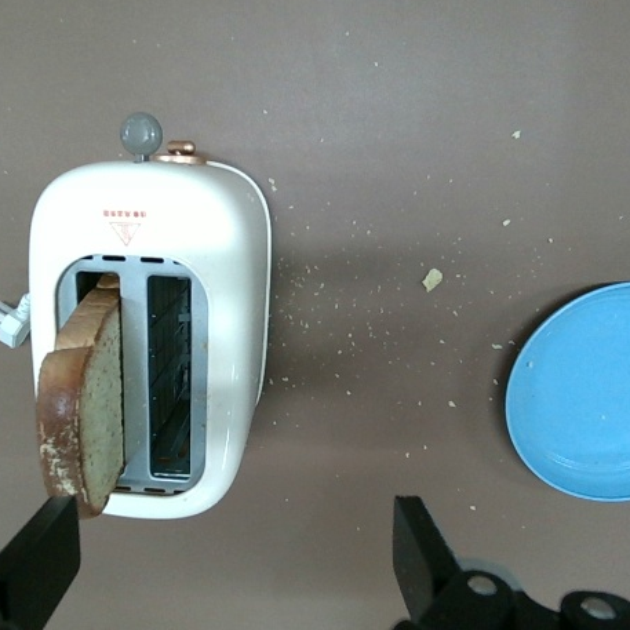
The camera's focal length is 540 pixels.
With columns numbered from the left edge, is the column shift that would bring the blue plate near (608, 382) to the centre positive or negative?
negative

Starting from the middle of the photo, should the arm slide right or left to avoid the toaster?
right

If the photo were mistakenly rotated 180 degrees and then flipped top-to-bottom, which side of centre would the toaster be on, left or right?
right

